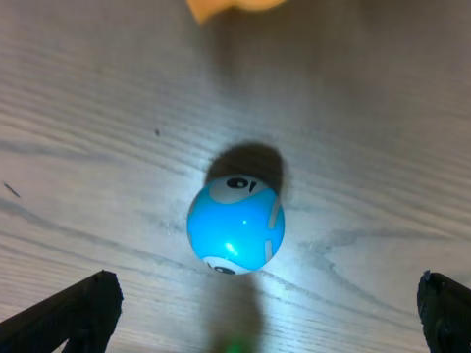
I'd like to know the width of the blue ball. Report lengths in inches.
=> 2.2 inches
What's the depth to the blue ball in inches?
=> 6.7 inches
